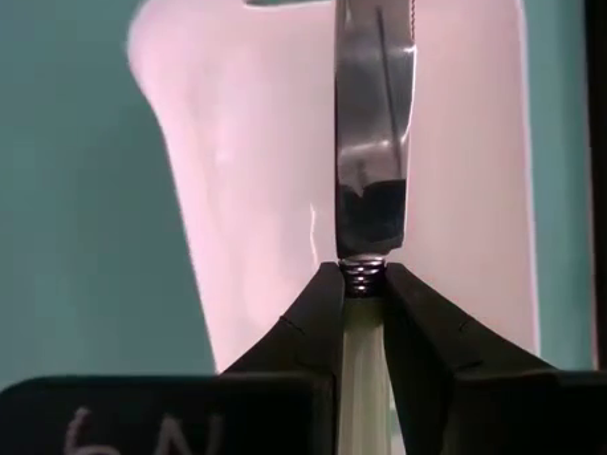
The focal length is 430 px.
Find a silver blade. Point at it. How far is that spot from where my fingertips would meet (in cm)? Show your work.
Where the fingertips would meet: pixel (371, 287), depth: about 10.9 cm
Silver blade: pixel (374, 44), depth: about 9.2 cm
Ahead = object depth - fingertip depth = 9.2 - 10.9 = -1.7 cm
Right of the fingertips: about -0.1 cm
Down from the fingertips: about -5.5 cm
Straight-line distance = sqrt(ahead^2 + right^2 + down^2) = sqrt((-1.7)^2 + (-0.1)^2 + (-5.5)^2) = 5.8 cm
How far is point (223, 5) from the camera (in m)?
0.212
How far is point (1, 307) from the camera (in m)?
0.218
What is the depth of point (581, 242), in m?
0.277
